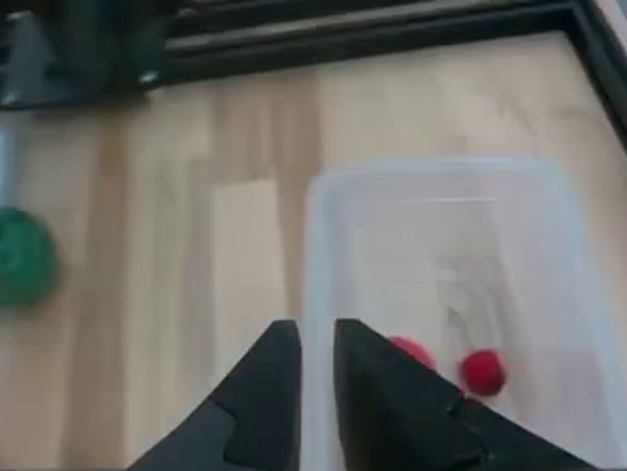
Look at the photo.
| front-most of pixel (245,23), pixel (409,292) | pixel (409,292) |
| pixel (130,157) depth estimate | 42cm |
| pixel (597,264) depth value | 36cm |
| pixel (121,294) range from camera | 37cm |
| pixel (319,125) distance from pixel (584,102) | 18cm |
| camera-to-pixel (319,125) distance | 43cm |
